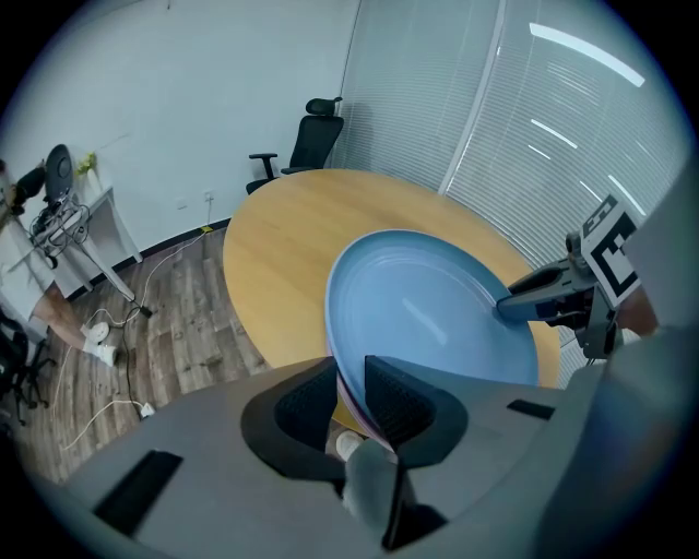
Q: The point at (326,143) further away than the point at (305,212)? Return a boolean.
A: true
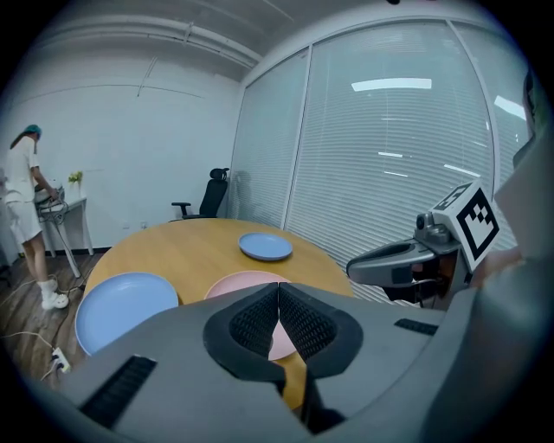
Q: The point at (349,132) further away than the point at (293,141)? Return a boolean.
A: false
